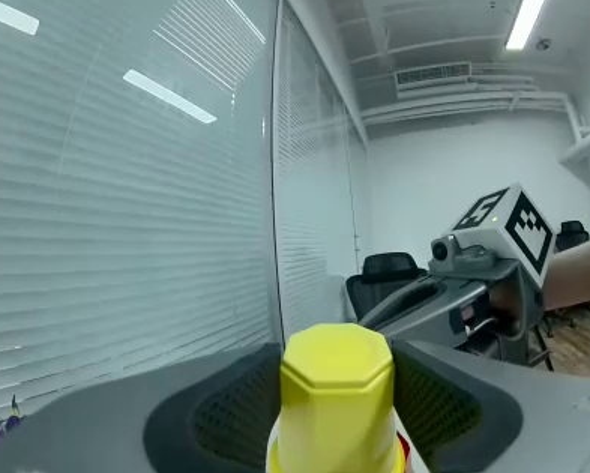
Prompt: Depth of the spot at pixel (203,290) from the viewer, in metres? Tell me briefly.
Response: The camera is 0.47 meters from the spot at pixel (203,290).

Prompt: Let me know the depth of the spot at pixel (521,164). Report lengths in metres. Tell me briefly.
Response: Somewhere near 1.90 meters.

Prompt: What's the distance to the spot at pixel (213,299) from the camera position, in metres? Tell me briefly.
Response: It's about 0.49 meters away.

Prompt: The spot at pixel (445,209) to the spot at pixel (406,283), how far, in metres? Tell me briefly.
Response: Around 1.70 meters, point to point.

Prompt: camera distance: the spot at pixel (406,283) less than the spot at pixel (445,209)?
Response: yes

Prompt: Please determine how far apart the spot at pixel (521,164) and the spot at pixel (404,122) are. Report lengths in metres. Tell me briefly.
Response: That's roughly 1.68 meters.

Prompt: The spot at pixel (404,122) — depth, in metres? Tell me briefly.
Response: Close to 2.60 meters.

